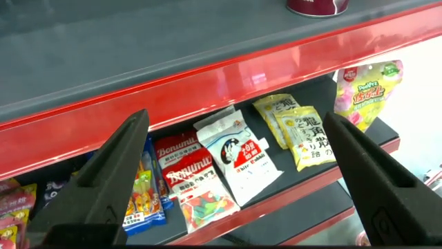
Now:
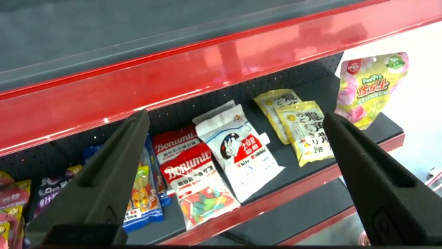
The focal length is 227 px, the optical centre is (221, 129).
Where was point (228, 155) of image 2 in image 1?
[229, 160]
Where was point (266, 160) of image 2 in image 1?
[265, 164]
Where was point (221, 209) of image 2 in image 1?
[221, 213]
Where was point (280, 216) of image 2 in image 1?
[278, 217]
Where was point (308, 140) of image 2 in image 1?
[306, 145]
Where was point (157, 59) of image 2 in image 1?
[164, 83]
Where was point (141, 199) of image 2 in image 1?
[144, 203]
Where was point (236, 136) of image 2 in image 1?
[236, 141]
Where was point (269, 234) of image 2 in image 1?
[268, 236]
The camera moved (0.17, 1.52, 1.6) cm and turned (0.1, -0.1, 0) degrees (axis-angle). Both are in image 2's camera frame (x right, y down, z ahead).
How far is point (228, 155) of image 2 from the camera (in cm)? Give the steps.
Same point in image 1: (229, 160)
Lens distortion: small
With the camera's turn undone = (229, 160) rotated by (-0.1, 0.1, 0) degrees = (229, 160)
Parallax in y = 160 - 155 = 5 px, too small to triangulate
Estimated depth ~ 53.5 cm
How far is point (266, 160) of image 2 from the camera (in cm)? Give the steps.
Same point in image 1: (265, 164)
Lens distortion: small
With the camera's turn undone = (265, 164) rotated by (-0.1, 0.1, 0) degrees = (265, 164)
Parallax in y = 164 - 160 = 4 px, too small to triangulate
Estimated depth ~ 54.5 cm
